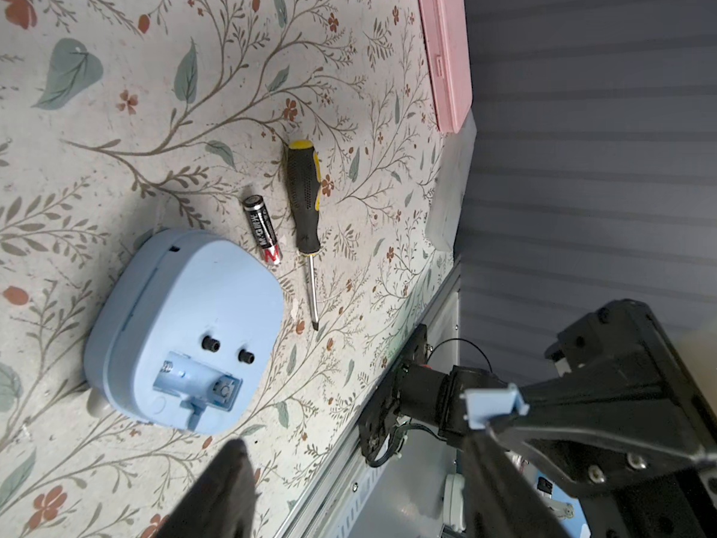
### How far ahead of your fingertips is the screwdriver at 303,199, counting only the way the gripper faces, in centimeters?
20.9 cm

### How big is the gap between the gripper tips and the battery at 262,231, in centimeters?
19.1 cm

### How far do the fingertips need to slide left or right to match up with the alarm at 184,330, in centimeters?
7.9 cm left

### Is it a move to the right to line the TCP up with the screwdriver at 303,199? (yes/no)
no

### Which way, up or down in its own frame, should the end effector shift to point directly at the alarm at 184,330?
down

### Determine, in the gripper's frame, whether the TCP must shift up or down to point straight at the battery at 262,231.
down

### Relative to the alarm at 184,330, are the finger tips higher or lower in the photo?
lower

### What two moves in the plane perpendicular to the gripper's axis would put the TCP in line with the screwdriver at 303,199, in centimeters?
3.7 cm left and 2.7 cm down

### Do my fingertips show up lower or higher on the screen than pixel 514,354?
lower

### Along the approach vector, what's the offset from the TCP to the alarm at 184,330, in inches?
3.4 in

